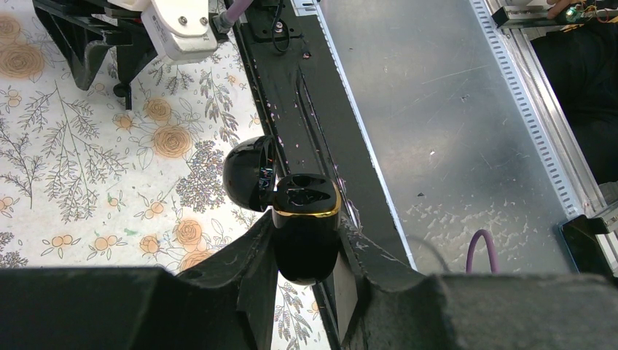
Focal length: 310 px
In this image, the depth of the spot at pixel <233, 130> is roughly 15 in.
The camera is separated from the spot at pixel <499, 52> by 24 in.
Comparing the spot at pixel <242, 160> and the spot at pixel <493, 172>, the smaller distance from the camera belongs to the spot at pixel <242, 160>.
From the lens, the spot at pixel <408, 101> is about 19 in away.
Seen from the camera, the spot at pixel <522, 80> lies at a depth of 24 in.
